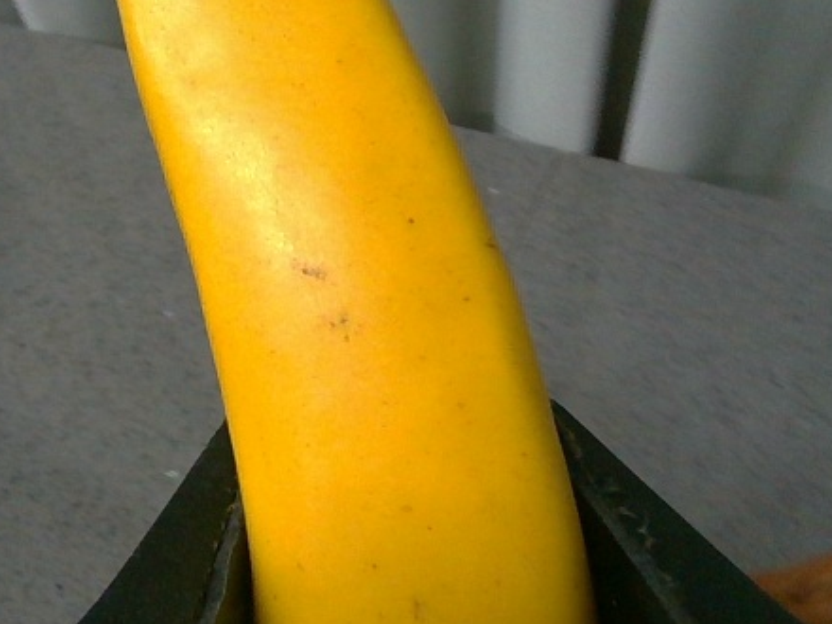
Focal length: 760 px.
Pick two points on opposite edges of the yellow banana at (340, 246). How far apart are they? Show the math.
Actual span ≈ 3.0 cm
Endpoints: (196, 277), (484, 217)
Span in pixels = sqrt((484 - 196)^2 + (277 - 217)^2) = 294 px
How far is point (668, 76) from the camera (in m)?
0.396
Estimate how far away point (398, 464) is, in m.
0.066
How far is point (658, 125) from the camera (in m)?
0.421
